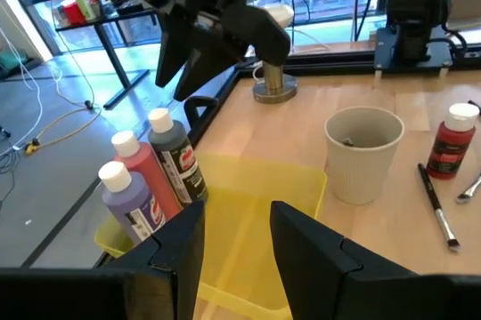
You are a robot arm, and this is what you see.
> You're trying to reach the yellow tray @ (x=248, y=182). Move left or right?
Right
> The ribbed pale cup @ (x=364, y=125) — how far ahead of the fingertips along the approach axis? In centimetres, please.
26.1 cm
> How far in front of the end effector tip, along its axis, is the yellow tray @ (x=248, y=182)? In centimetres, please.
29.7 cm
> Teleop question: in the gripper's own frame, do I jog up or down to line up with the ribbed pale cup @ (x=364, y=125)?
Down
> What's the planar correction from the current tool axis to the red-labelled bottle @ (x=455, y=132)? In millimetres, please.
274 mm right, then 25 mm down
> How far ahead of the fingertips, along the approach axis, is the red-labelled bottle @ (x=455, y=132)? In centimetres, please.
22.8 cm
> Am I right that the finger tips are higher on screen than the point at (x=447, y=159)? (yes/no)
No
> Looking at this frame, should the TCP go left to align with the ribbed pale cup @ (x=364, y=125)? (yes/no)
No
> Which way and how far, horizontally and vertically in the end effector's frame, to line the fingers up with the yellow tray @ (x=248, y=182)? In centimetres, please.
4.5 cm right, then 11.9 cm down
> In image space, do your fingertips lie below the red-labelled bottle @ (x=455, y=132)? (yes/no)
Yes
